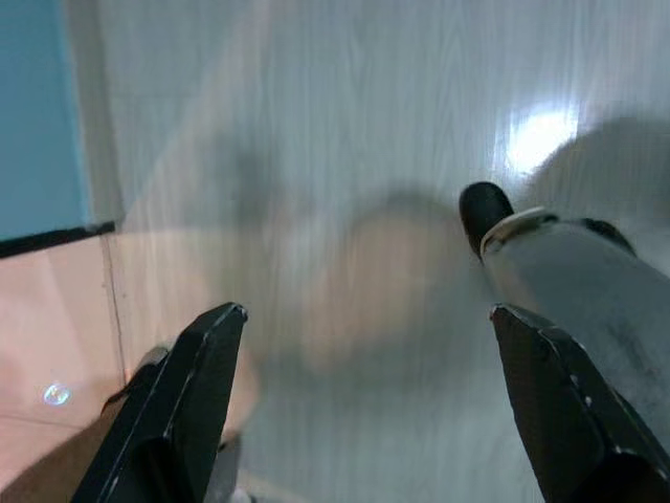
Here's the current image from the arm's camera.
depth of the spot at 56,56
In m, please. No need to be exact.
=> 0.58 m
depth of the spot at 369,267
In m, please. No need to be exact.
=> 0.64 m
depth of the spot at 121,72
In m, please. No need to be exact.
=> 0.67 m
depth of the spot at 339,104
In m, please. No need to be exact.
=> 0.60 m
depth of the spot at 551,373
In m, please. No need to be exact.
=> 0.08 m
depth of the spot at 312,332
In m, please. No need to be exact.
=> 0.68 m
